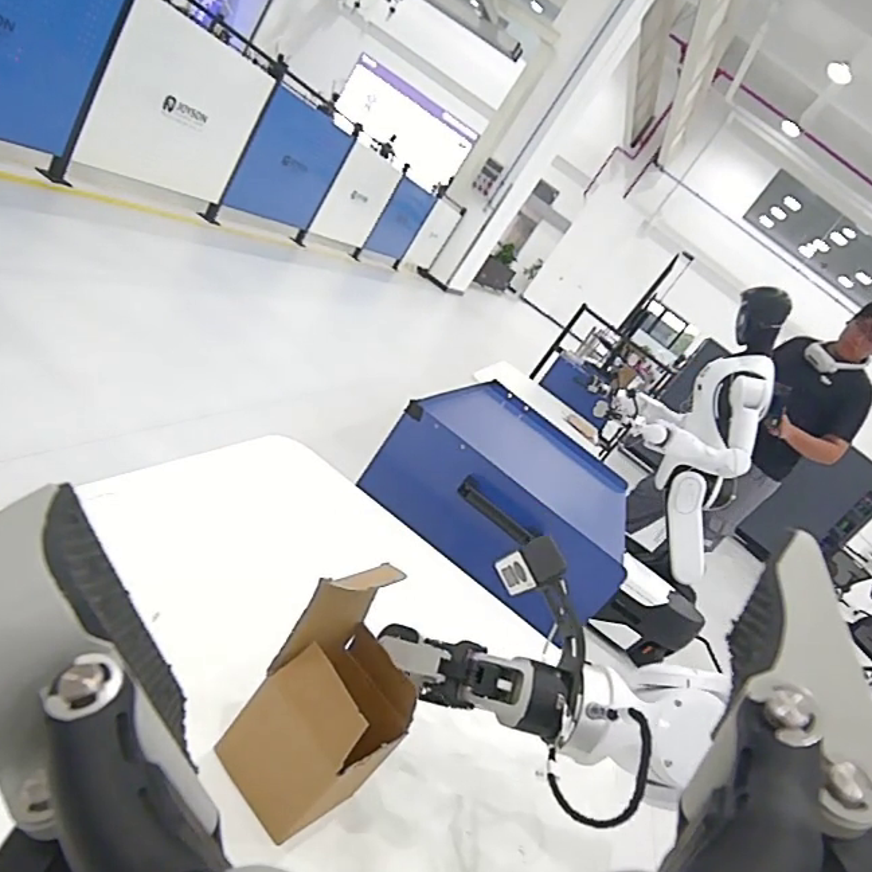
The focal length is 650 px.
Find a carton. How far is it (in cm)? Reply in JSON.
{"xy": [302, 731], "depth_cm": 40.8}
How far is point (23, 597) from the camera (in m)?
0.081
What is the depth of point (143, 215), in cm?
378.8
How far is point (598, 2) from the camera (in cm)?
453.7
